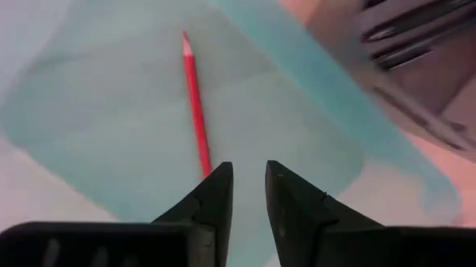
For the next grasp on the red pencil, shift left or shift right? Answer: left
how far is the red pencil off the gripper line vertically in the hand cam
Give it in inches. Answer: up: 1.4 inches
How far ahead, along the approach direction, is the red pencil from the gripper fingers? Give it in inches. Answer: 3.5 inches
